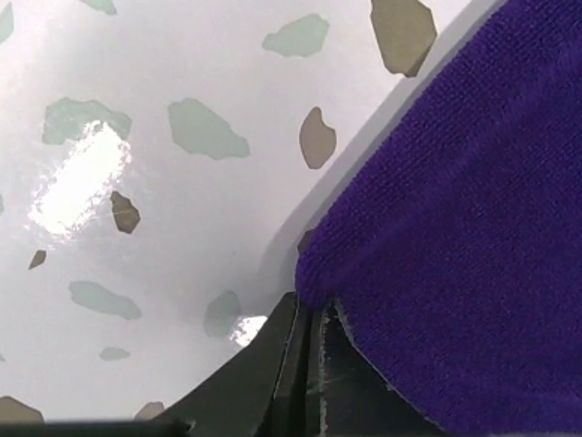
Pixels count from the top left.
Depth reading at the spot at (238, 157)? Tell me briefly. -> Looks like 5.4 inches.
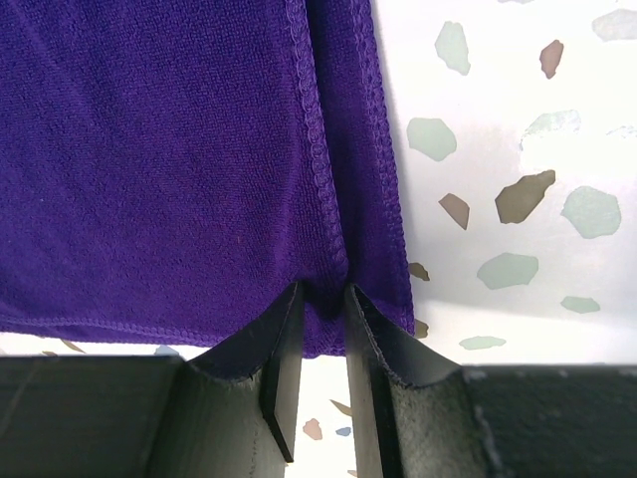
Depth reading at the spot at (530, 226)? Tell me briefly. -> Looks like 4.8 inches.
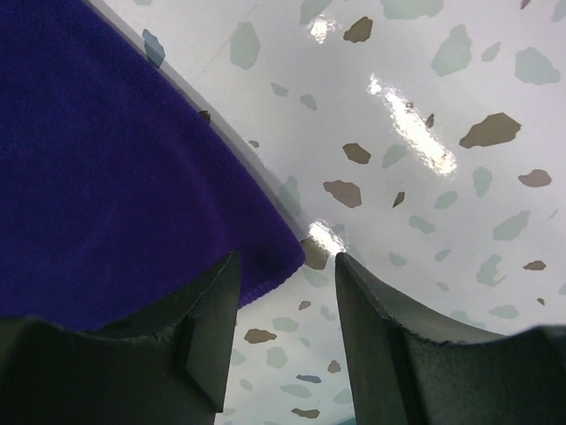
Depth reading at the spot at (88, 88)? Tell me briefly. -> Looks like 6.4 inches.
